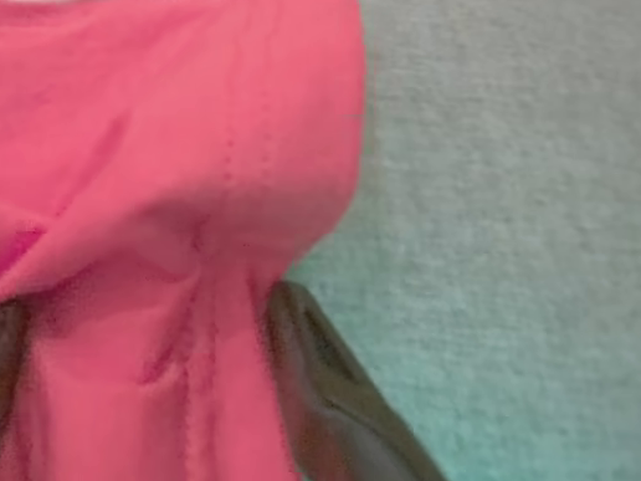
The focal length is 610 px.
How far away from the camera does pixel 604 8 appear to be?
0.473ft

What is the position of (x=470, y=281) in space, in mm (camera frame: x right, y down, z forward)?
(22, 7, 107)

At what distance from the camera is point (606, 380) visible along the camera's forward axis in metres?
0.105

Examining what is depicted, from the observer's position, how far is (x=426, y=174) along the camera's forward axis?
11.4 cm

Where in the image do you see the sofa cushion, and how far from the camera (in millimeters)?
[584,403], 102 millimeters

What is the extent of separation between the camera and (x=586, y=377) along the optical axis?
4.11 inches

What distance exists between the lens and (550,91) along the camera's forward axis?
0.129m

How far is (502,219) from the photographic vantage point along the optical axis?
0.371 ft

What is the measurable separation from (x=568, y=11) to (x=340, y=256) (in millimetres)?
75

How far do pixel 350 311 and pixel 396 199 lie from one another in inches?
0.88

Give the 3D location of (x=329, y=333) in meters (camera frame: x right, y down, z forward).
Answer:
(0.001, 0.014, 0.092)

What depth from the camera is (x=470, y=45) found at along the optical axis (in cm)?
13.1

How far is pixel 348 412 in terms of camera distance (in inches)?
3.19

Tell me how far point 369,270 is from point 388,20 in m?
0.056

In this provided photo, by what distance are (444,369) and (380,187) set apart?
32 millimetres
